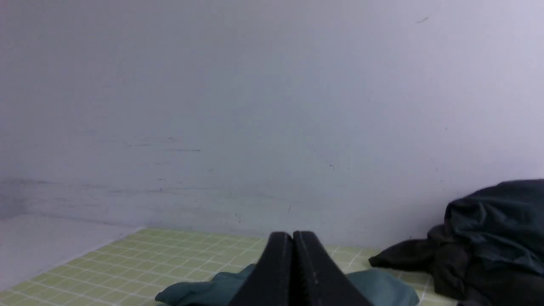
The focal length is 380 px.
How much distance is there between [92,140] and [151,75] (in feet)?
0.948

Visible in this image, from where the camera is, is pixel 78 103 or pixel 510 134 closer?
pixel 510 134

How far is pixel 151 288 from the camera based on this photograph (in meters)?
0.737

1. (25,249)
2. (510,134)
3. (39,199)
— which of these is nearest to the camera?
(510,134)

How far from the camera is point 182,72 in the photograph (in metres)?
0.913

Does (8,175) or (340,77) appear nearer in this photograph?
(340,77)

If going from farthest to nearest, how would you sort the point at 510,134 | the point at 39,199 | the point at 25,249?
the point at 39,199 → the point at 25,249 → the point at 510,134

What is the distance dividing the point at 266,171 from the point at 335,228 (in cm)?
20.2

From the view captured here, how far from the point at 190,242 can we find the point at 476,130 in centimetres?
68.6

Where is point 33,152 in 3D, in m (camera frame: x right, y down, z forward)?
(-0.752, -0.023, 1.181)

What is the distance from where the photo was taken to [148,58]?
0.941 metres

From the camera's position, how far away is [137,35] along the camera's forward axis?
3.080 feet

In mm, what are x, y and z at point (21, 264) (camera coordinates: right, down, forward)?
(-592, 239, 886)

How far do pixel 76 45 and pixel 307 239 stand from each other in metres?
1.106

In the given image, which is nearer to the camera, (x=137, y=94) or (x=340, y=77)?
(x=340, y=77)

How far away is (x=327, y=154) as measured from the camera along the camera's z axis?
0.817 metres

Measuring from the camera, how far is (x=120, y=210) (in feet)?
3.631

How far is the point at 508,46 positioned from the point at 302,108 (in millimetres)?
386

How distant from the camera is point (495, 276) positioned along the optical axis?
558 mm

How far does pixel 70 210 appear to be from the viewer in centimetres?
118.3

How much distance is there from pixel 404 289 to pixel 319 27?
508 mm

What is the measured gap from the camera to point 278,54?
814mm

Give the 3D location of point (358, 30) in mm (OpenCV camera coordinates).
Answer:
(152, -249, 746)
